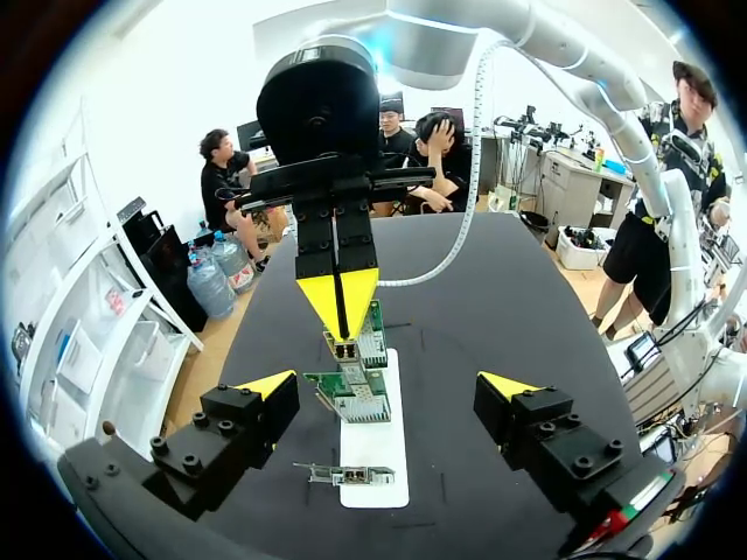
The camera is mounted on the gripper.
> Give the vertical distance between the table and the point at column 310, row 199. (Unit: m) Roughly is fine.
It's 0.27 m up.
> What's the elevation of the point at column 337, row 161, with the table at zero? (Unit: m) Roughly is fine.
Its height is 0.29 m.
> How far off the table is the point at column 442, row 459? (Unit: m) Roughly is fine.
It's 0.00 m up.
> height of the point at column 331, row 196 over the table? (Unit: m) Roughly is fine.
It's 0.27 m up.
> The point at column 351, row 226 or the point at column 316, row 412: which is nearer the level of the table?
It's the point at column 316, row 412.
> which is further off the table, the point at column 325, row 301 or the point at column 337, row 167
It's the point at column 337, row 167.
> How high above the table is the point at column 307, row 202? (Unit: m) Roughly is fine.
Its height is 0.27 m.
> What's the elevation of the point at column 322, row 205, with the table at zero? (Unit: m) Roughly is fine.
It's 0.26 m up.
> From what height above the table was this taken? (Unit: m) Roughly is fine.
The camera is at 0.32 m.
